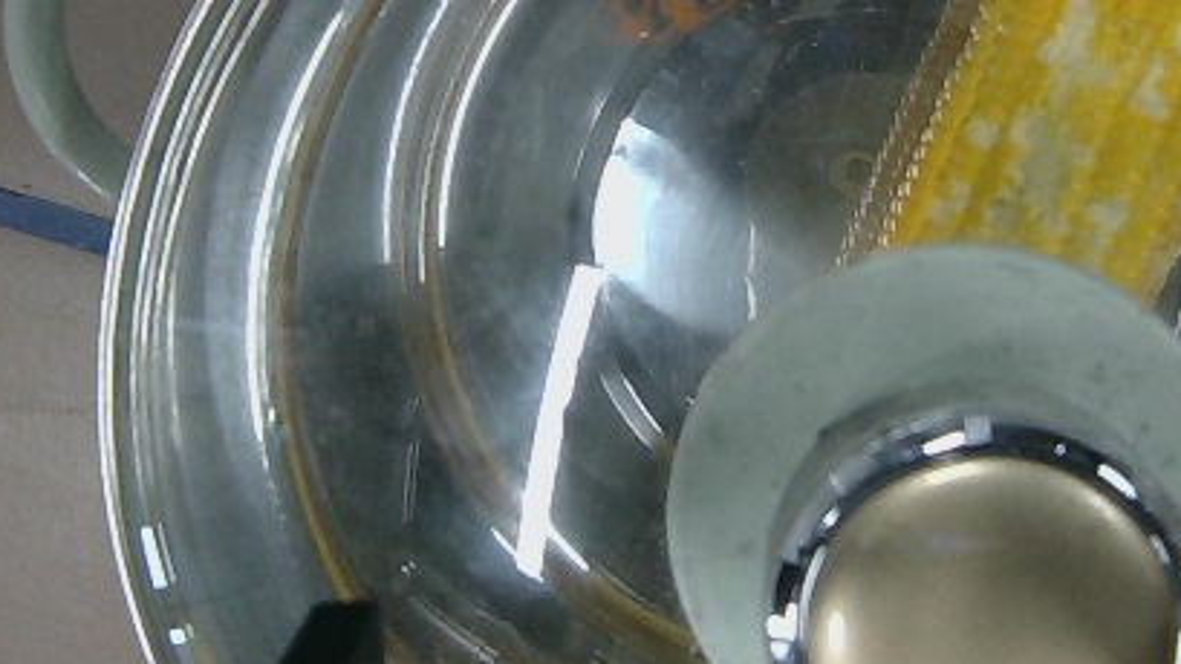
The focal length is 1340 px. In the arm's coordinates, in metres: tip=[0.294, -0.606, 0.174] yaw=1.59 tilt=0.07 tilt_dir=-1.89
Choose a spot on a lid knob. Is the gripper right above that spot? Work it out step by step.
Lid knob: pixel (988, 616)
Where the gripper would land: (783, 622)
Error right in the picture ≈ 0.021 m
Error up in the picture ≈ 0.011 m
Picture right, in the arm's axes = (cos(yaw), sin(yaw)) = (cos(1.59), sin(1.59)) = (-0.019, 1.000)
Picture up, in the arm's axes = (-sin(yaw), cos(yaw)) = (-1.000, -0.019)
Move = error right × picture right + error up × picture up = 0.021 × (-0.019, 1.000) + 0.011 × (-1.000, -0.019) = (-0.011, 0.021) m
New position = tip + move = (0.294, -0.606) + (-0.011, 0.021) = (0.283, -0.585) m
Distance to move = √((-0.011)² + 0.021²) = 0.024 m
Lined up (within 0.02 m)? 0.024 ≥ 0.02, so no
